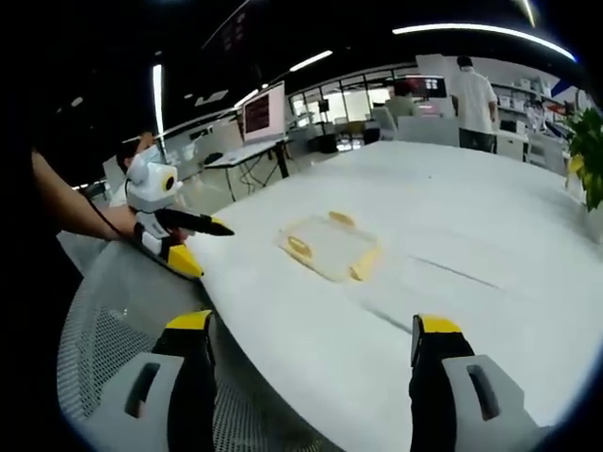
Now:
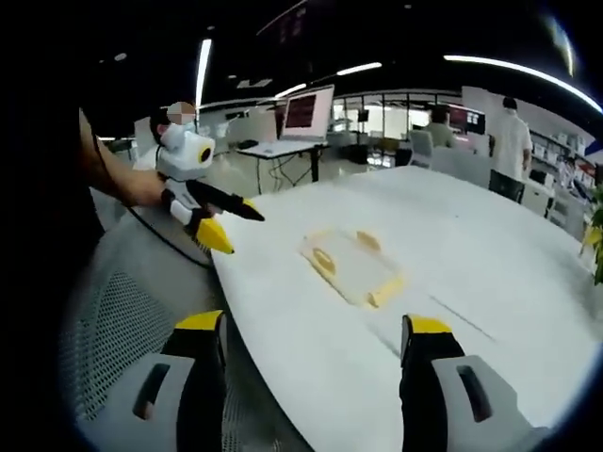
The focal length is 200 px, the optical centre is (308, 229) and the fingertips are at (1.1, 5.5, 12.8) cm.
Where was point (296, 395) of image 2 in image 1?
[295, 382]
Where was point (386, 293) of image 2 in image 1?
[367, 264]
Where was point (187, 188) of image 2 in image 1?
[156, 218]
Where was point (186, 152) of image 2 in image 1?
[151, 183]
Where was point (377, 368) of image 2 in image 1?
[370, 339]
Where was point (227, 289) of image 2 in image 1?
[212, 295]
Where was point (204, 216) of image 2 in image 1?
[173, 243]
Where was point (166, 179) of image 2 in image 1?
[136, 212]
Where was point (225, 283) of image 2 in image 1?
[209, 290]
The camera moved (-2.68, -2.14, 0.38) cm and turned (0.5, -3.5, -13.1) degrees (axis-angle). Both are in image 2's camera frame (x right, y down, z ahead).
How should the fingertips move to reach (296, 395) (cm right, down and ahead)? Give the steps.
In image 1: (295, 382)
Lens distortion: too large to triangulate
Depth by eye: about 14.9 cm
Right of the camera: about -1.2 cm
Down from the camera: about 16.8 cm
Offset = (right, down, depth) - fingertips = (-1.2, 16.8, 14.9) - (1.1, 5.5, 12.8) = (-2.3, 11.3, 2.1) cm
Between the fingers? no
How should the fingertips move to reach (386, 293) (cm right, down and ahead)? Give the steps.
In image 1: (367, 264)
Lens distortion: too large to triangulate
Depth by eye: about 26.4 cm
Right of the camera: about 11.3 cm
Down from the camera: about 9.3 cm
Offset = (right, down, depth) - fingertips = (11.3, 9.3, 26.4) - (1.1, 5.5, 12.8) = (10.2, 3.8, 13.6) cm
Between the fingers? no
